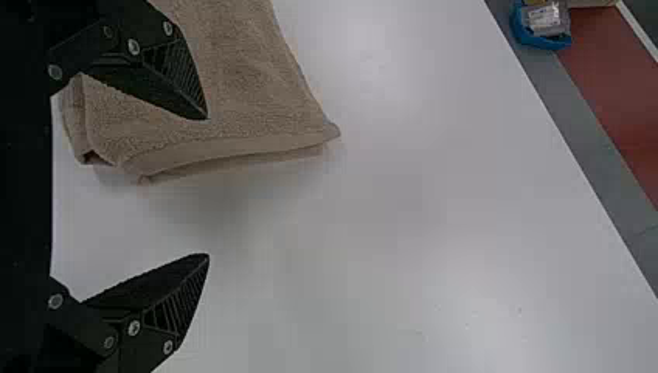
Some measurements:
Depth estimate for the spot at 129,153, please.
9.4 inches
camera to the spot at 93,286 distance pls
8.4 inches
distance camera the spot at 357,219
11.0 inches
For this image, determine the depth of the spot at 621,139.
69.2 inches
